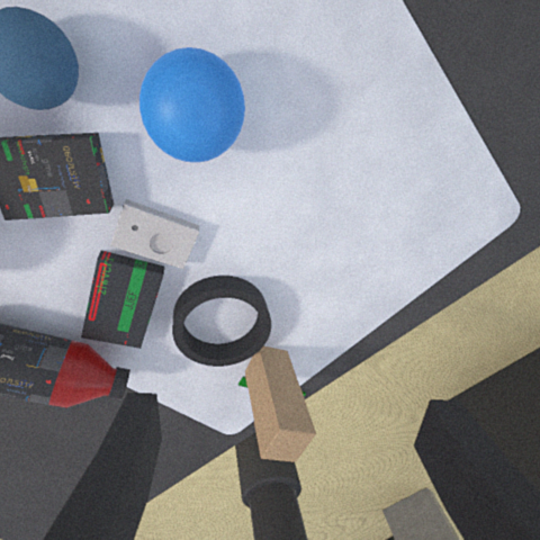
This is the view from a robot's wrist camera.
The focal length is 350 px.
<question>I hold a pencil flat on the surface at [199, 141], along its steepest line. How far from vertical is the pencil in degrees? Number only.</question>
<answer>63</answer>
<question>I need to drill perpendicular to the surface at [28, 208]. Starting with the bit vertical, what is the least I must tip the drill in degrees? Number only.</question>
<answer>0</answer>
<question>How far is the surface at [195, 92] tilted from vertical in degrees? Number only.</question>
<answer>69</answer>
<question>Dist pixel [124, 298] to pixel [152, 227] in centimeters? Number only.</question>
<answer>7</answer>
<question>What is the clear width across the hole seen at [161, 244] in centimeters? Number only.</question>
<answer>2</answer>
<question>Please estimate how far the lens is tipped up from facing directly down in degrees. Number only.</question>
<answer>33</answer>
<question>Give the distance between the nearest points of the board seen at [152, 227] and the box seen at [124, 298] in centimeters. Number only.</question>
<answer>1</answer>
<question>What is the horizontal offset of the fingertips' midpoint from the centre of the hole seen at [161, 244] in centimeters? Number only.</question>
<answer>6</answer>
